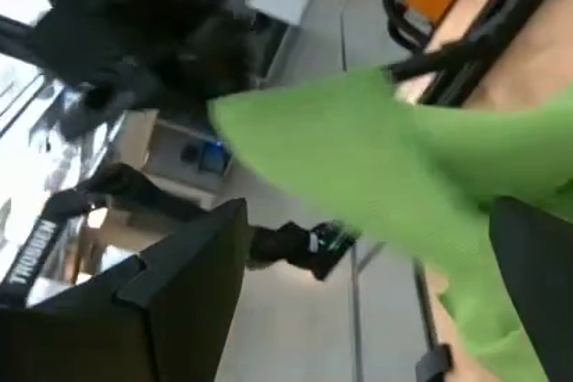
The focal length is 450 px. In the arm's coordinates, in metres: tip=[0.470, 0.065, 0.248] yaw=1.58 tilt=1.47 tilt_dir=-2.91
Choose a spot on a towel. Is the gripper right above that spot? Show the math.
Towel: pixel (531, 164)
Where the gripper would land: right of the picture
Offset right in the picture ≈ -0.041 m
Offset up in the picture ≈ 0.148 m
Picture right, in the arm's axes = (cos(yaw), sin(yaw)) = (cos(1.58), sin(1.58)) = (-0.009, 1.000)
Picture up, in the arm's axes = (-sin(yaw), cos(yaw)) = (-1.000, -0.009)
Move = offset right × picture right + offset up × picture up = -0.041 × (-0.009, 1.000) + 0.148 × (-1.000, -0.009) = (-0.148, -0.042) m
New position = tip + move = (0.470, 0.065) + (-0.148, -0.042) = (0.322, 0.023) m
Distance to move = √((-0.148)² + (-0.042)²) = 0.154 m
Lined up (within 0.02 m)? 0.154 ≥ 0.02, so no
